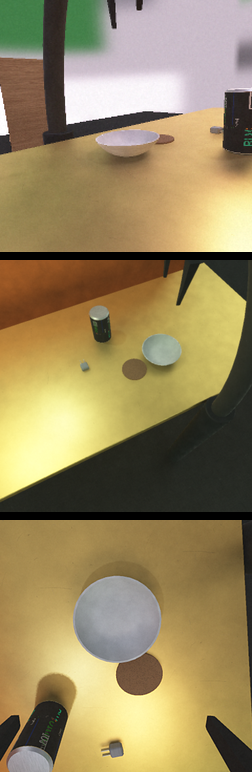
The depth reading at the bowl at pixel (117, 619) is 36.9 cm.
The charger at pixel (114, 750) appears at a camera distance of 44.2 cm.
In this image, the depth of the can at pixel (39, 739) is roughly 31.9 cm.
